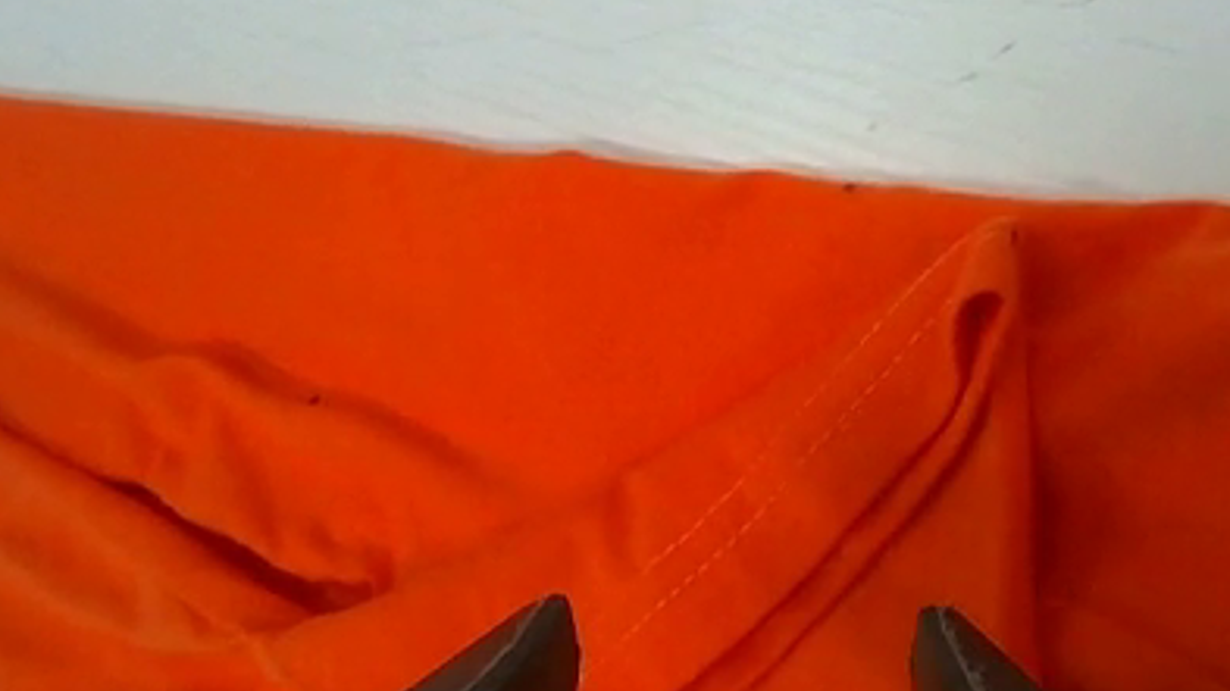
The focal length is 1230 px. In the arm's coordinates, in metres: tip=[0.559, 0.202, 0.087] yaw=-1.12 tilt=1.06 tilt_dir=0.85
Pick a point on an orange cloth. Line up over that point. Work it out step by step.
Orange cloth: pixel (198, 420)
Spot straight below the gripper: (955, 618)
Offset right in the picture ≈ -0.209 m
Offset up in the picture ≈ 0.042 m
Picture right, in the arm's axes = (cos(yaw), sin(yaw)) = (cos(-1.12), sin(-1.12)) = (0.436, -0.900)
Picture up, in the arm's axes = (-sin(yaw), cos(yaw)) = (0.900, 0.436)
Move = offset right × picture right + offset up × picture up = -0.209 × (0.436, -0.900) + 0.042 × (0.900, 0.436) = (-0.053, 0.206) m
New position = tip + move = (0.559, 0.202) + (-0.053, 0.206) = (0.506, 0.408) m
Distance to move = √((-0.053)² + 0.206²) = 0.213 m
Lined up before moving (within 0.02 m)? 0.213 ≥ 0.02, so no
